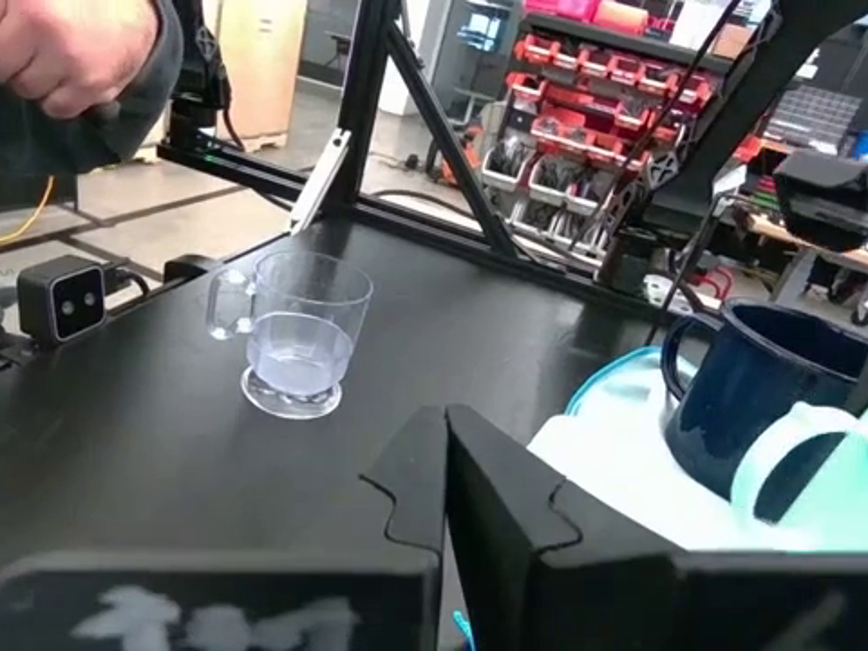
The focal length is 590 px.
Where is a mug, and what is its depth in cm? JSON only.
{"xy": [782, 360], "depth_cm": 27.6}
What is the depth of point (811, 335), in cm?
33.9
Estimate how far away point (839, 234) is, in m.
0.28
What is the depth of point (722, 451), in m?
0.31
